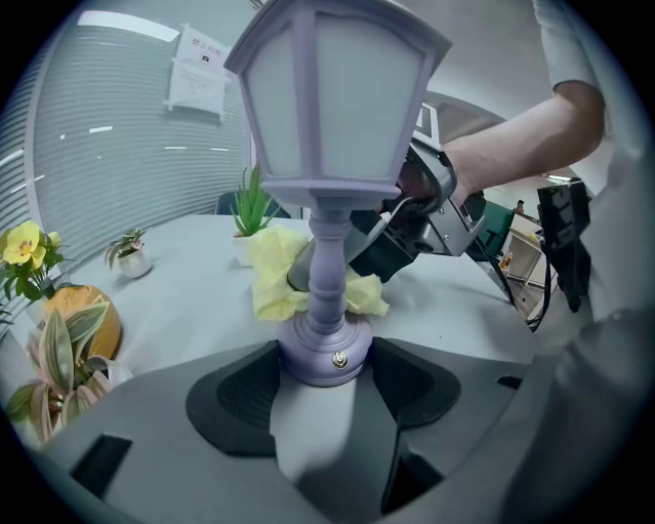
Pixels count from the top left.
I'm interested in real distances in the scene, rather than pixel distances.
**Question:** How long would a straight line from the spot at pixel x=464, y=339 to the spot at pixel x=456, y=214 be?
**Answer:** 11.7 centimeters

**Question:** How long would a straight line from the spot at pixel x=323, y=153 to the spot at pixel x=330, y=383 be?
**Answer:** 11.8 centimeters

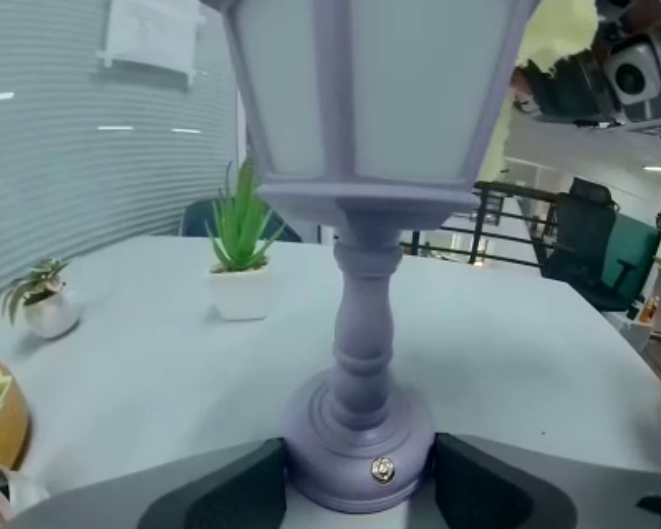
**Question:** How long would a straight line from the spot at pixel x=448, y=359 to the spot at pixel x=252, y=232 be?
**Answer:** 17.8 centimeters

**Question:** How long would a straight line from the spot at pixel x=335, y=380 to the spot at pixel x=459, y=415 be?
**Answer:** 8.3 centimeters

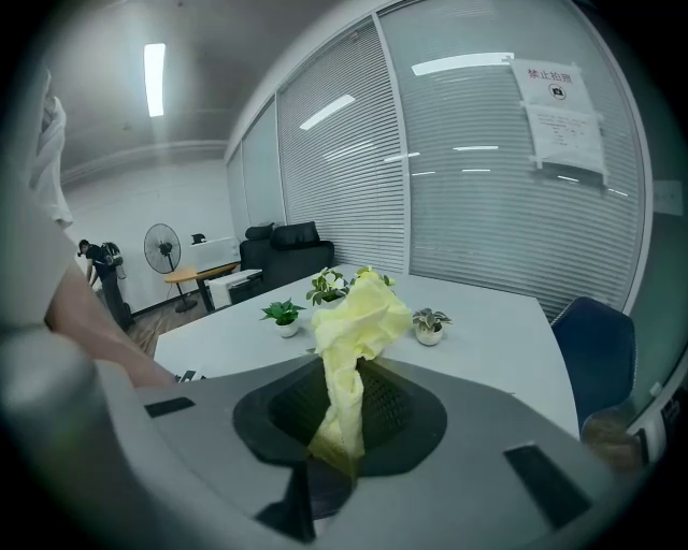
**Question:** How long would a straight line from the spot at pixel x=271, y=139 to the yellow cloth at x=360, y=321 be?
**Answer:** 192.7 centimeters

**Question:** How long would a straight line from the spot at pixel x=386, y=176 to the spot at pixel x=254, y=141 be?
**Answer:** 186.9 centimeters

